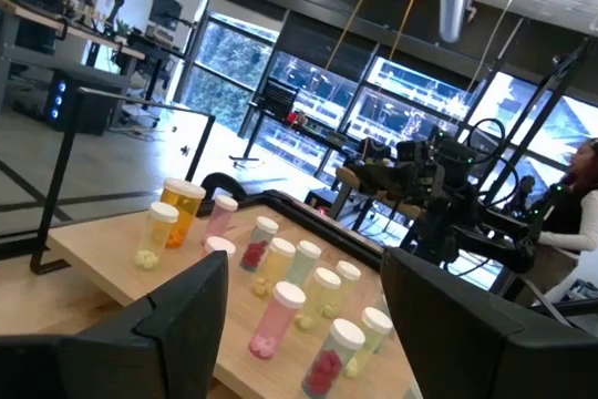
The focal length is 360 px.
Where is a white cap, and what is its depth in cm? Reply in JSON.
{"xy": [348, 334], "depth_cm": 27.1}
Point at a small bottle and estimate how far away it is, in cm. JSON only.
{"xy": [288, 295], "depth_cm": 28.2}
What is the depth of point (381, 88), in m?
3.854
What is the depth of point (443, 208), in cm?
64.9
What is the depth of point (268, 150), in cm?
415.1
